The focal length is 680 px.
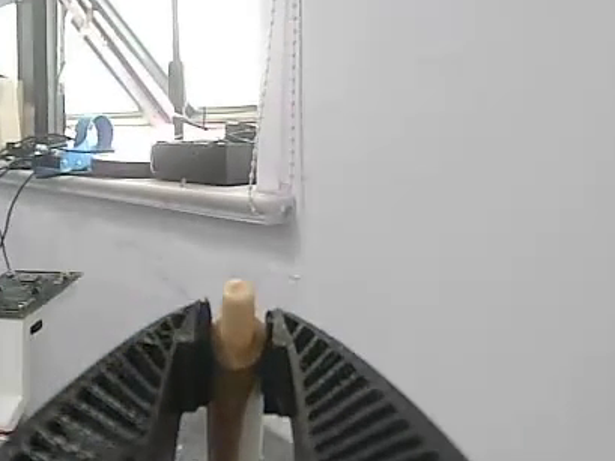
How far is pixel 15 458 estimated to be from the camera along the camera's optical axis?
8.5 centimetres

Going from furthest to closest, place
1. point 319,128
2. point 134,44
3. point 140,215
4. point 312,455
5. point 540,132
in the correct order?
point 134,44, point 140,215, point 319,128, point 540,132, point 312,455

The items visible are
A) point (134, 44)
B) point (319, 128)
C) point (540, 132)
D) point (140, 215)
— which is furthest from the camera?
point (134, 44)

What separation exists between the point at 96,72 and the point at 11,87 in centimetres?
21.4

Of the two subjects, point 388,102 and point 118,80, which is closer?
point 388,102

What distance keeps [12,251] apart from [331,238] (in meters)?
0.752

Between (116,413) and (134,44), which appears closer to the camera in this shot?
(116,413)

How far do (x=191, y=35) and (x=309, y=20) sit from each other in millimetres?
373

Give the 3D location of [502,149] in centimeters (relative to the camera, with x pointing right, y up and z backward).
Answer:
(14.7, 6.2, -51.4)

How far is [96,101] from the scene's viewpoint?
1.219 meters

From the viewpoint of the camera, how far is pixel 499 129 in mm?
513

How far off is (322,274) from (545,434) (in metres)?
0.239

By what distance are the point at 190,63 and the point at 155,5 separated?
0.564ft

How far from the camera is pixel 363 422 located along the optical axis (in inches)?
3.78

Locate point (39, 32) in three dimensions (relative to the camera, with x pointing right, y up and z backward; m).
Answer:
(-0.518, 0.384, -1.279)

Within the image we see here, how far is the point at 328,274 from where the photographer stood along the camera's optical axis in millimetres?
655

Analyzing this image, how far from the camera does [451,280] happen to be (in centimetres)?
55.9

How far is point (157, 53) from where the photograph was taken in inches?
42.37

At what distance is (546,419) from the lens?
51.7 cm

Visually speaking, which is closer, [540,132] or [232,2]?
[540,132]

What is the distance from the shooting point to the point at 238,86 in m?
0.897

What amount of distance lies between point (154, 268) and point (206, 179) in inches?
6.60

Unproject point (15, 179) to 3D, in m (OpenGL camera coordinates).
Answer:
(-0.488, 0.085, -1.118)
